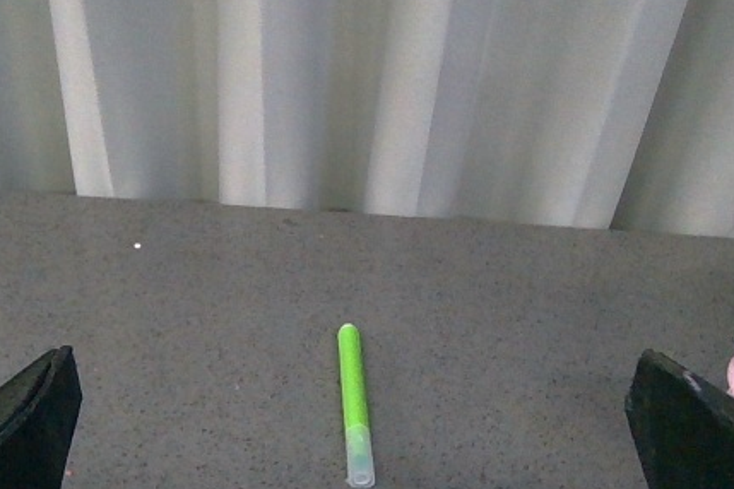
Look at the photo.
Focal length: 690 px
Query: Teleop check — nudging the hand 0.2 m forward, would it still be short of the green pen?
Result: yes
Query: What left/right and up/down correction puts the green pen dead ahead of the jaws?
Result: Move 0.037 m to the right and 0.250 m down to align with the green pen.
